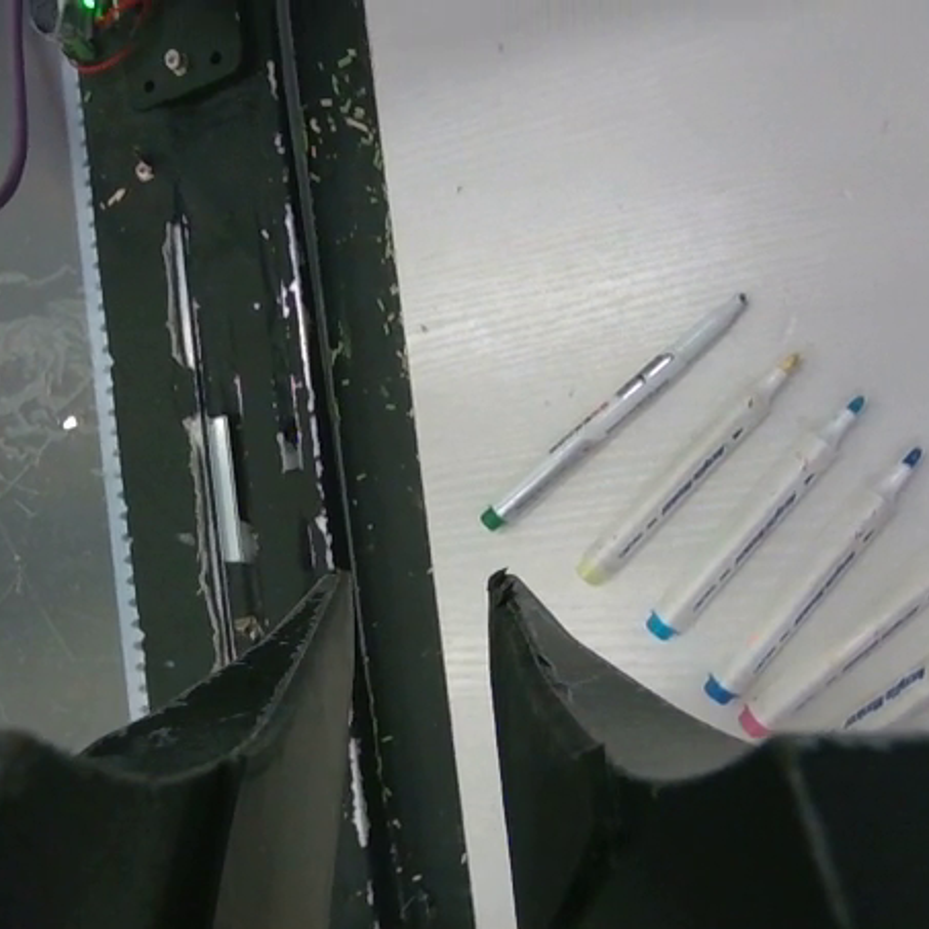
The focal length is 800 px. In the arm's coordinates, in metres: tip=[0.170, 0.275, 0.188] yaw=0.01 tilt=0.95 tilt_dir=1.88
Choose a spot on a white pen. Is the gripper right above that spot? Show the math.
White pen: at (669, 364)
Going straight down, the gripper lands at: (594, 539)
Offset right in the image: about 0.029 m
Offset up in the image: about 0.066 m
Image right, in the arm's axes = (cos(yaw), sin(yaw)) = (cos(0.01), sin(0.01)) = (1.000, 0.010)
Image up, in the arm's axes = (-sin(yaw), cos(yaw)) = (-0.010, 1.000)
Move = offset right * image right + offset up * image up = 0.029 * (1.000, 0.010) + 0.066 * (-0.010, 1.000) = (0.028, 0.066) m
New position = tip + move = (0.170, 0.275) + (0.028, 0.066) = (0.198, 0.341) m
Length of the move = sqrt(0.028^2 + 0.066^2) = 0.072 m
Lined up (within 0.02 m)? 0.072 >= 0.02, so no
